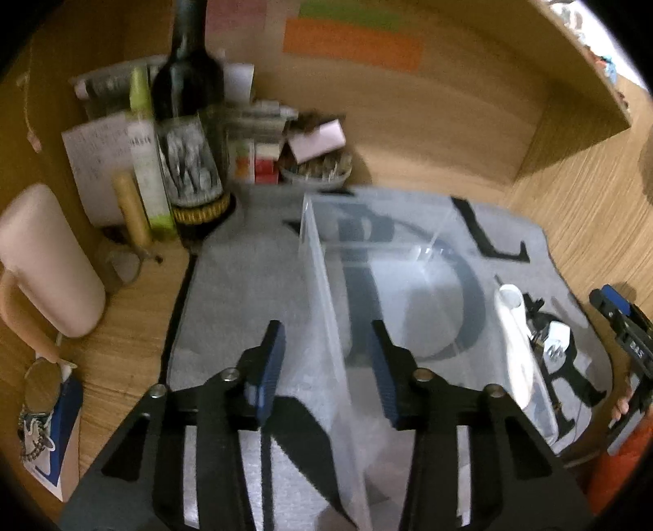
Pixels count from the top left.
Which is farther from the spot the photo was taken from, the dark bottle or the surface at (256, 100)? The surface at (256, 100).
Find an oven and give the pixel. I can't tell, because I don't see any oven.
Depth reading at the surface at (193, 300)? About 8.5 inches from the camera.
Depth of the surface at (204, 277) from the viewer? Looks like 9.0 inches.
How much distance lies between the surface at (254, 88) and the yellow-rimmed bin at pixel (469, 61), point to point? I can't find the yellow-rimmed bin in this picture.
